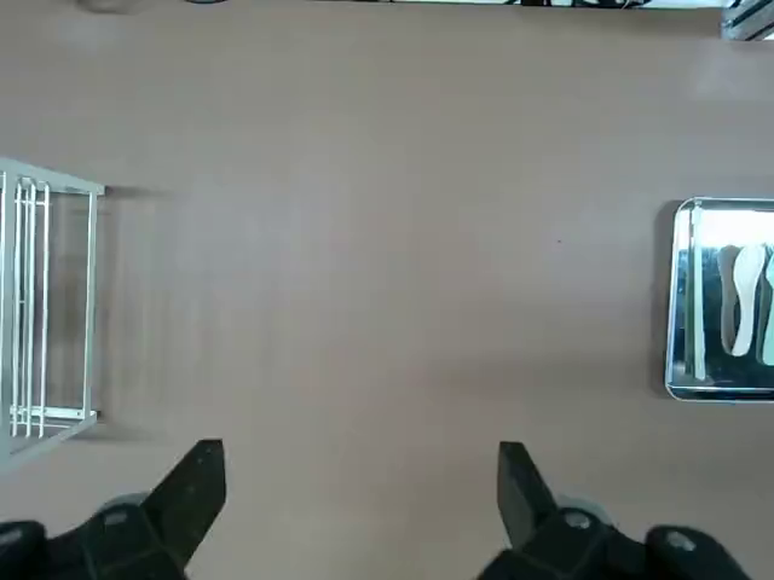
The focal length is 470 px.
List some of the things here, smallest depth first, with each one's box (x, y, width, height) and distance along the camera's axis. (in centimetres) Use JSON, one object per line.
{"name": "white plastic knife", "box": [691, 205, 15, 176], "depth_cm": 61.1}
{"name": "white dish rack", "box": [0, 158, 105, 313], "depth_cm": 61.4}
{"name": "silver metal tray", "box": [665, 198, 109, 204], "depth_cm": 61.6}

